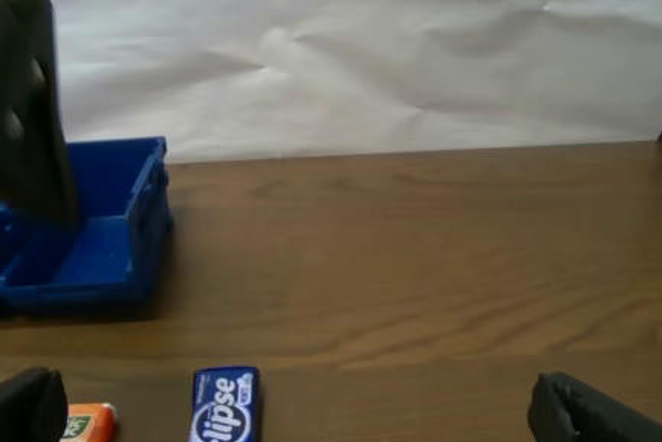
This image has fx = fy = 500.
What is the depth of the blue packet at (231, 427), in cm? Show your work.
Physical size ≈ 3.6 cm
Endpoints: (190, 426), (259, 428)
Apparent size = √((259 − 190)² + (428 − 426)²) = 69 px
Distance = focal length × physical size / apparent size = 500 × 3.6 / 69 = 26.1 cm
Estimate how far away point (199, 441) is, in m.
0.254
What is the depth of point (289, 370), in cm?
32.5
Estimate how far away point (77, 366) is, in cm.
33.2
